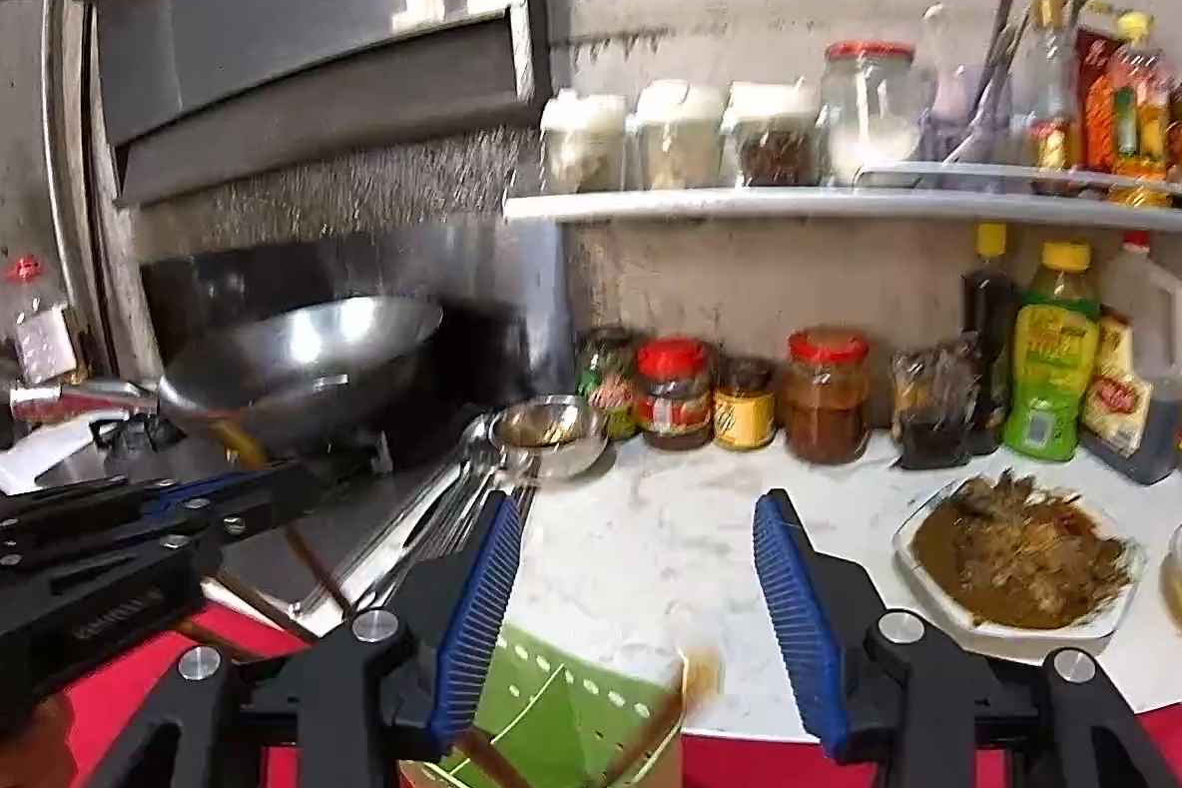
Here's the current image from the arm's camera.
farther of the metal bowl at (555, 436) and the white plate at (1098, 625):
The metal bowl
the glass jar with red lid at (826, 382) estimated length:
14.3 cm
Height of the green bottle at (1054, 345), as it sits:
22.6 cm
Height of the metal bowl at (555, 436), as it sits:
5.9 cm
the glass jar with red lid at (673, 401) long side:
12.5 cm
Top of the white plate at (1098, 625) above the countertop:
3.2 cm
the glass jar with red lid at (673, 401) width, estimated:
8.1 cm
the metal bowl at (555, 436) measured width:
11.7 cm
